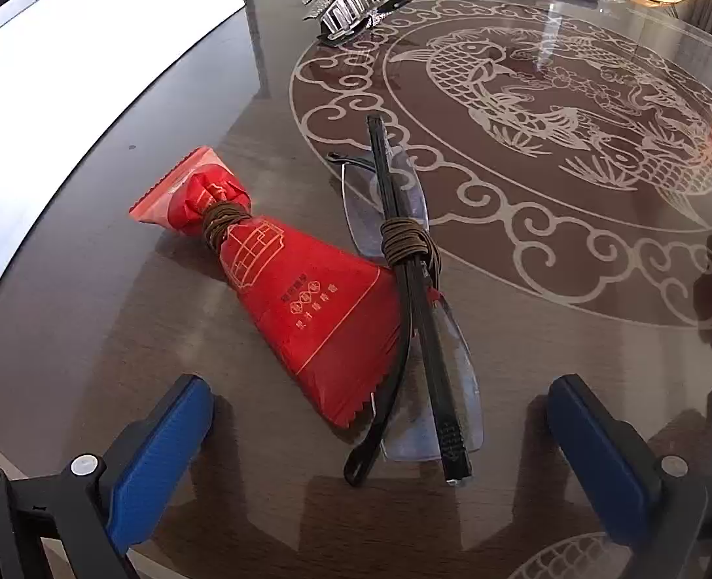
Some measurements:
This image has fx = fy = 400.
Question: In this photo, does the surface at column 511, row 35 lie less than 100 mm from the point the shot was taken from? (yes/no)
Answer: No

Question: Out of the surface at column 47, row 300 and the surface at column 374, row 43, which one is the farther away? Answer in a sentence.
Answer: The surface at column 374, row 43 is the farther one.

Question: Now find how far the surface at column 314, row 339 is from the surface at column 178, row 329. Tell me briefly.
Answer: Roughly 58 mm.

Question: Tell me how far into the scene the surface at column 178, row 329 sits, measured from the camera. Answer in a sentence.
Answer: Its depth is about 132 mm.

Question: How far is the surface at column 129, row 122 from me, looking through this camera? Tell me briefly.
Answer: 206 mm, roughly.

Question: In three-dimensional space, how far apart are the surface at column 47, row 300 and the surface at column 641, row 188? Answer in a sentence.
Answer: The distance is about 282 mm.

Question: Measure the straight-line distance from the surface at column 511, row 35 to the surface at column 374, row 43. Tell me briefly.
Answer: Approximately 109 mm.

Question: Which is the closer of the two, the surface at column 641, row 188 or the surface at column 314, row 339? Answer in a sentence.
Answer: The surface at column 314, row 339 is closer.

